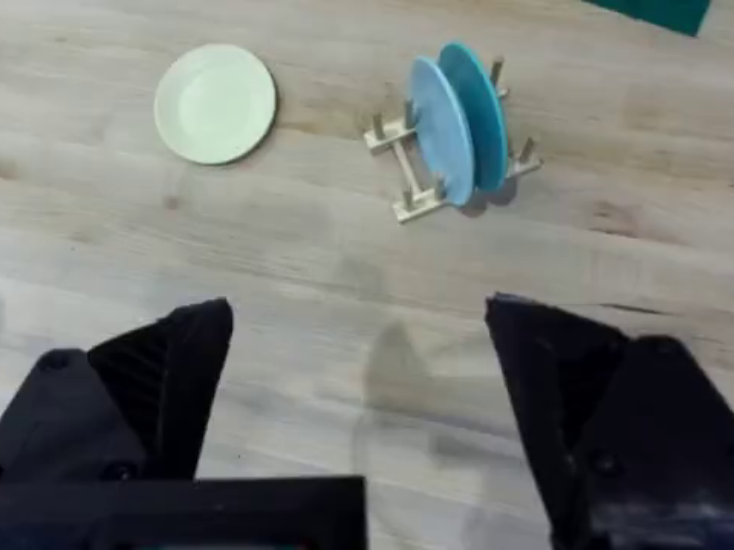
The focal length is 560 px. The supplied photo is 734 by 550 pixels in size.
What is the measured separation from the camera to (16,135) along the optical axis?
0.533 m

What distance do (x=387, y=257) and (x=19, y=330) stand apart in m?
0.345

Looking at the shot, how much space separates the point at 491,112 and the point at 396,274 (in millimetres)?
162

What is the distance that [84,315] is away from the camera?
504 millimetres

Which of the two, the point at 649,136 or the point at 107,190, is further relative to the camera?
the point at 107,190

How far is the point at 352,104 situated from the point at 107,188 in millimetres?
241

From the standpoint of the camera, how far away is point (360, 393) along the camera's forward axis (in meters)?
0.470

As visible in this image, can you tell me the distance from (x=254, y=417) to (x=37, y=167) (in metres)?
0.318

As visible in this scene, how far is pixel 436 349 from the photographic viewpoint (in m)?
0.468

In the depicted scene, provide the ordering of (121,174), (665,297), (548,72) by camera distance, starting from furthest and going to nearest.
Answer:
(121,174) > (548,72) > (665,297)

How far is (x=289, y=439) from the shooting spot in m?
0.472

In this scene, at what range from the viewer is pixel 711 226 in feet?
1.497

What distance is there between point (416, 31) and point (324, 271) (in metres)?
0.232

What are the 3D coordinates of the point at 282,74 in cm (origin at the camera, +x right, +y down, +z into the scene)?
(-7.8, -18.5, 51.1)

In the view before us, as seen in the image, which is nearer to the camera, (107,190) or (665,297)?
(665,297)

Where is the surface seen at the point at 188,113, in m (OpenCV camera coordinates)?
(-0.165, -0.149, 0.511)

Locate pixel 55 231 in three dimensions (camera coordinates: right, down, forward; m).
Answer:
(-0.291, -0.041, 0.516)

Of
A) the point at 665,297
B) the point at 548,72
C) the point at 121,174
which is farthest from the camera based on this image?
the point at 121,174

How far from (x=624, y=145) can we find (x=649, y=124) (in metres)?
0.027

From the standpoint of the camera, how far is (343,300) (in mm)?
481

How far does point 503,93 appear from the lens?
0.474 metres

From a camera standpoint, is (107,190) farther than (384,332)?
Yes

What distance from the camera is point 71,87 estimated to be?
1.747ft
